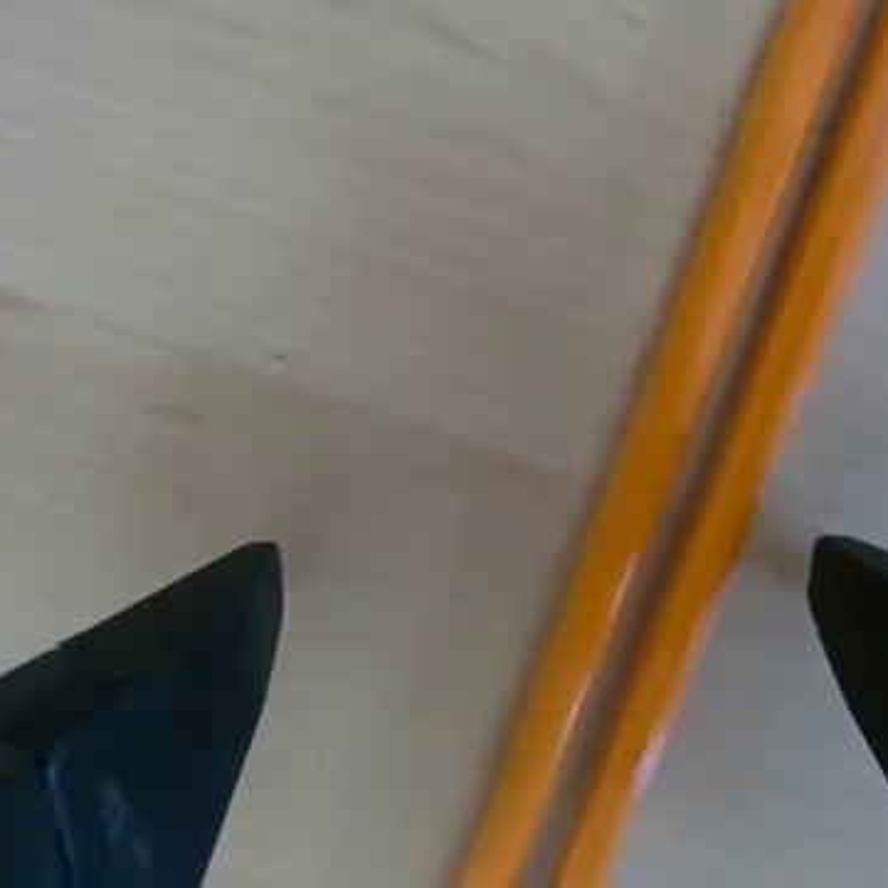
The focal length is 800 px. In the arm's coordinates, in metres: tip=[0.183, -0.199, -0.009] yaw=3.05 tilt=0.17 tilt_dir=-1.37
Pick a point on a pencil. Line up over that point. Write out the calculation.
Pencil: pixel (723, 469)
Spot straight below the gripper: (556, 559)
Offset right in the image ≈ 0.024 m
Offset up in the image ≈ 0.014 m
Image right, in the arm's axes = (cos(yaw), sin(yaw)) = (cos(3.05), sin(3.05)) = (-0.996, 0.091)
Image up, in the arm's axes = (-sin(yaw), cos(yaw)) = (-0.091, -0.996)
Move = offset right × image right + offset up × image up = 0.024 × (-0.996, 0.091) + 0.014 × (-0.091, -0.996) = (-0.025, -0.012) m
Goal = tip + move = (0.183, -0.199) + (-0.025, -0.012) = (0.158, -0.211) m
Length of the move = √((-0.025)² + (-0.012)²) = 0.028 m
Already lined up (within 0.02 m)? 0.028 ≥ 0.02, so no
